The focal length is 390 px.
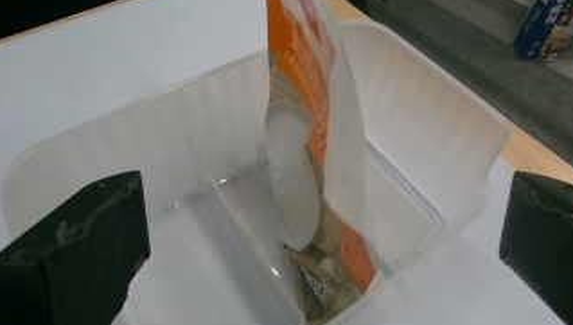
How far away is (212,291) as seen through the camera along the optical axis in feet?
0.793

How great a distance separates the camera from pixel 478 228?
0.269m

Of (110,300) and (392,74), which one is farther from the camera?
(392,74)

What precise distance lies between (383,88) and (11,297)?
0.831ft

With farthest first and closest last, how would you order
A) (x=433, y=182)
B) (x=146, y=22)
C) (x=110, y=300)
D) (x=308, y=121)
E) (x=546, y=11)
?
1. (x=546, y=11)
2. (x=146, y=22)
3. (x=433, y=182)
4. (x=308, y=121)
5. (x=110, y=300)

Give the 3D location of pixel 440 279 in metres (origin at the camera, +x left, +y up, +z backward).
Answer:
(-0.100, -0.075, -0.249)

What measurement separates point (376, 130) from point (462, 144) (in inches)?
2.97

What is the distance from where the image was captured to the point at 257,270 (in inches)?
9.77

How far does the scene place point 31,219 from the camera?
18.3cm

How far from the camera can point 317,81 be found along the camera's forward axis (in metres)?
0.175

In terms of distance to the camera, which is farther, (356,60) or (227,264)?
(356,60)

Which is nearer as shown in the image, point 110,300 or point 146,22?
point 110,300

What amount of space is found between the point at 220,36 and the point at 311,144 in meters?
0.248

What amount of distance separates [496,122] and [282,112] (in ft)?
0.386

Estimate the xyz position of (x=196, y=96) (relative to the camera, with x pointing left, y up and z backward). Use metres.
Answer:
(0.052, 0.038, -0.227)

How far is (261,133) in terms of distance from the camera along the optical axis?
278mm

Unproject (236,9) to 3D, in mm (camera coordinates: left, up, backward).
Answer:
(53, 163, -416)

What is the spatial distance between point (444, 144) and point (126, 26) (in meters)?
0.327

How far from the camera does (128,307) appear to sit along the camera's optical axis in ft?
0.769

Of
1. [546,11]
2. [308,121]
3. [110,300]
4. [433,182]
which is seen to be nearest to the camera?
[110,300]

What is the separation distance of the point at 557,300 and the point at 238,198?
0.221 m

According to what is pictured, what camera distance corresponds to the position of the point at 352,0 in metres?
1.323

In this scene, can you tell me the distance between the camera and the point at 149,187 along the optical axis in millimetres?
252
